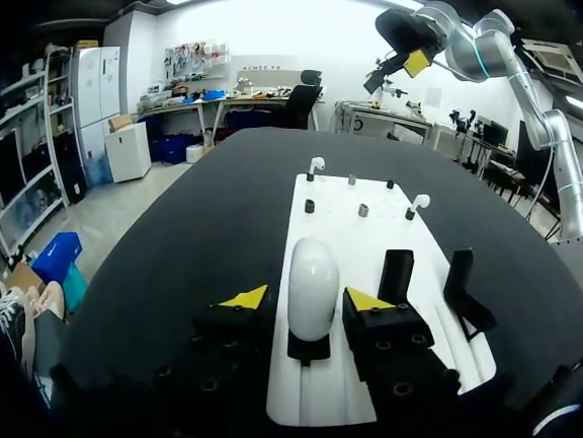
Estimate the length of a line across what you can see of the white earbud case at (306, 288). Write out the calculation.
Real size ~ 2.2 cm
Opposite edges: (288, 288), (338, 289)
Size in pixels = sqrt((338 - 288)**2 + (289 - 288)**2) = 50 px
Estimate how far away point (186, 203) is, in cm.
24.4
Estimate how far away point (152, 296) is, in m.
0.126
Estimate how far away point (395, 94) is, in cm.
227.2
